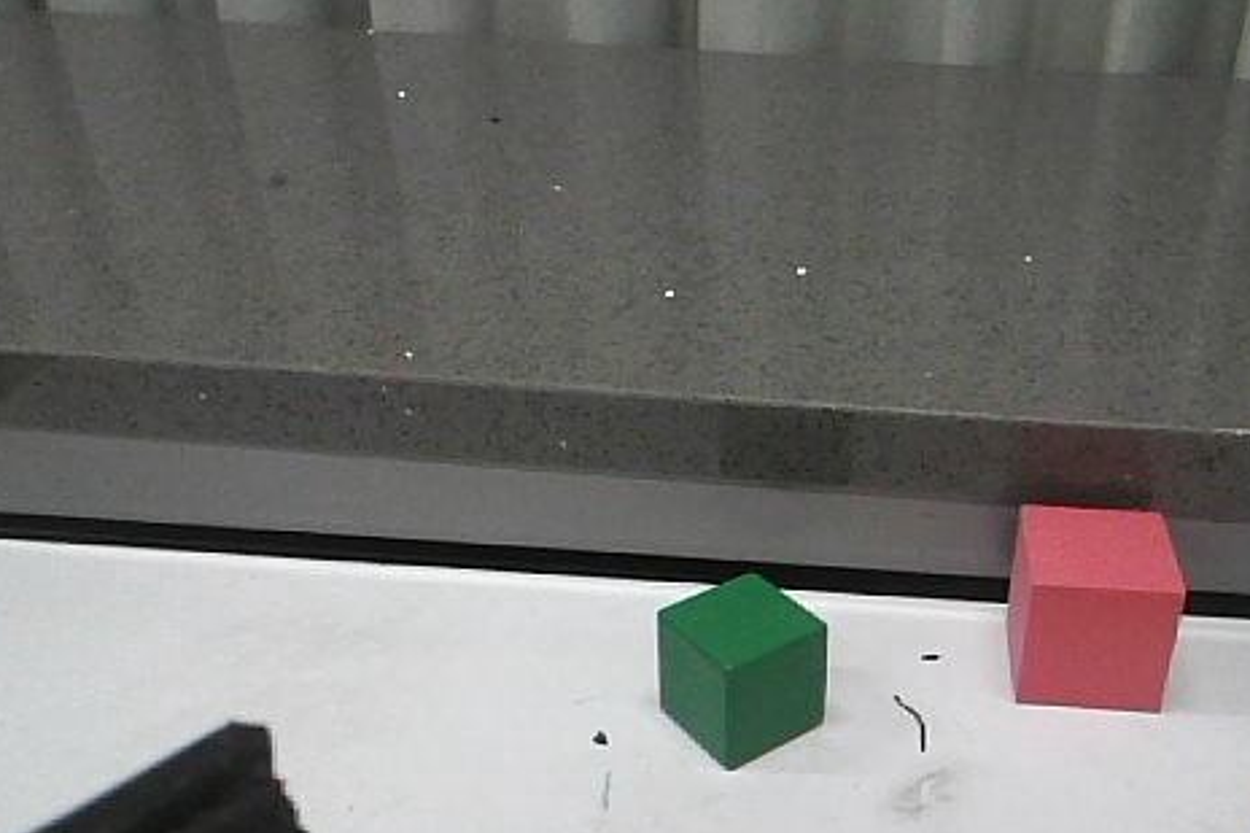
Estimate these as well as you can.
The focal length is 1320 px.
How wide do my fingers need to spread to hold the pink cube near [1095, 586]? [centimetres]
6.8

